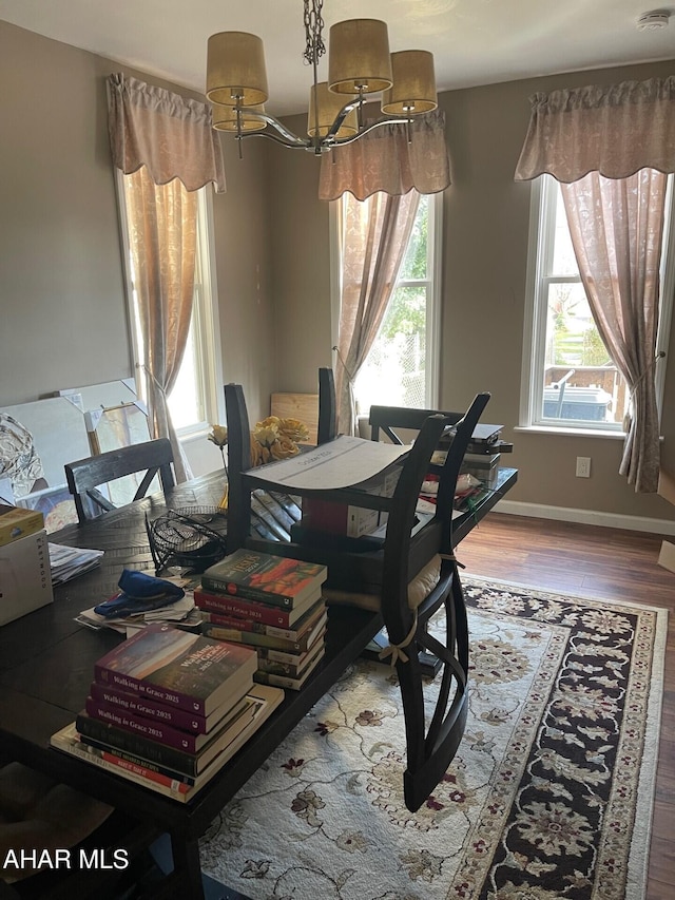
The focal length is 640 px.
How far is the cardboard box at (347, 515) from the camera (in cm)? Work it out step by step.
Endpoints: (301, 521), (395, 488)
Real span ≈ 20.6 cm
Apparent span = √((395 - 301)² + (521 - 488)²) = 100 px
Distance = focal length · real span / apparent span = 640 · 20.6 / 100 = 131.8 cm
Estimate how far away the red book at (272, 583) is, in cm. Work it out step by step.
Endpoints: (206, 570), (318, 596)
Real span ≈ 19.4 cm
Apparent span = √((318 - 206)² + (596 - 570)²) = 115 px
Distance = focal length · real span / apparent span = 640 · 19.4 / 115 = 108.0 cm
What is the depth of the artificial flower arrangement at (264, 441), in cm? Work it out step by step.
Endpoints: (209, 441), (305, 426)
Real span ≈ 28.8 cm
Apparent span = √((305 - 209)² + (441 - 426)²) = 97 px
Distance = focal length · real span / apparent span = 640 · 28.8 / 97 = 190.0 cm
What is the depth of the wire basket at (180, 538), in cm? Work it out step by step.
Endpoints: (148, 542), (225, 542)
Real span ≈ 19.2 cm
Apparent span = 225 - 148 = 77 px
Distance = focal length · real span / apparent span = 640 · 19.2 / 77 = 159.6 cm
